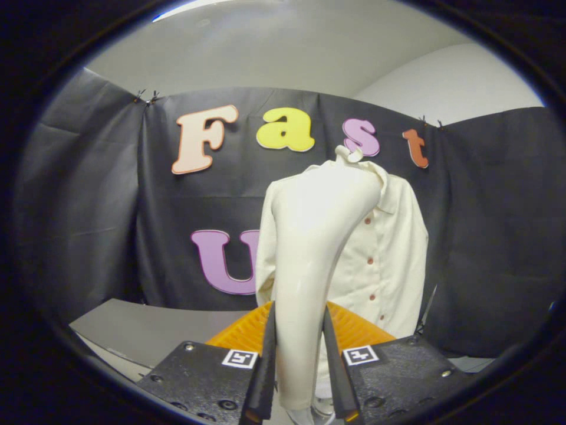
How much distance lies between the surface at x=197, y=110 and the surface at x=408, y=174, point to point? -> approx. 40.9 inches
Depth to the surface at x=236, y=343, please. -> approx. 2.9 inches
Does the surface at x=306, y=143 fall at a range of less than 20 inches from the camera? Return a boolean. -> false
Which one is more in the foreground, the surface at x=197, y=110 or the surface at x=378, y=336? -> the surface at x=378, y=336
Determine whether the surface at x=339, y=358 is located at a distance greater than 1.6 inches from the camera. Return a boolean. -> true
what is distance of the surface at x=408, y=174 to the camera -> approx. 32.3 inches
